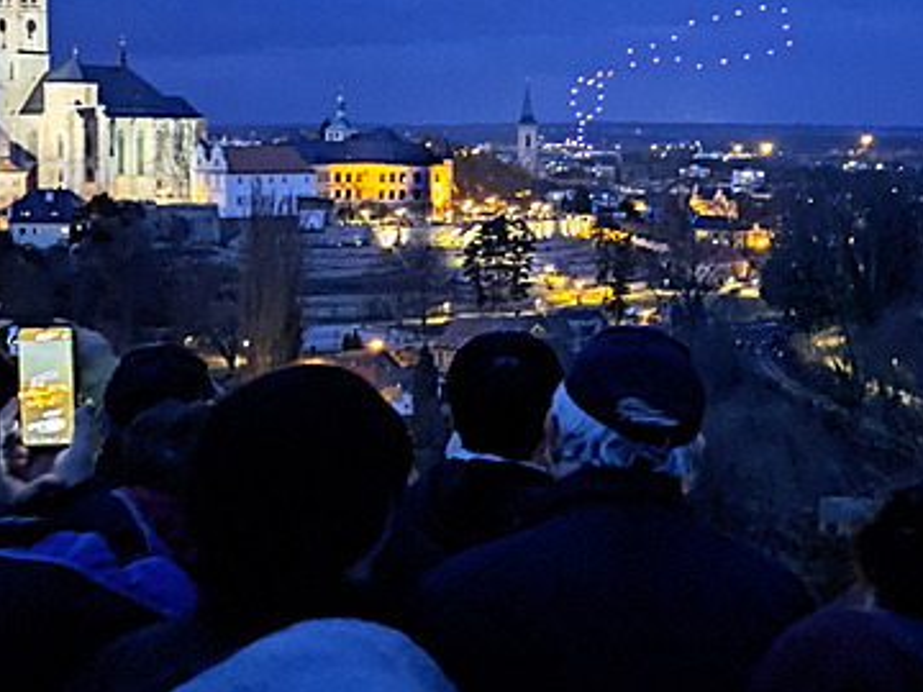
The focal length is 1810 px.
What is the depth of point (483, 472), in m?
2.139
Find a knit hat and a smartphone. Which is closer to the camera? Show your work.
Knit hat: at (291, 490), depth: about 202.8 cm
Smartphone: at (47, 385), depth: about 230.4 cm
Compare the depths: 202.8 < 230.4
Closer to the camera: knit hat
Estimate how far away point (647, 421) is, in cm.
206.4
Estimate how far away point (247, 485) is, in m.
2.028
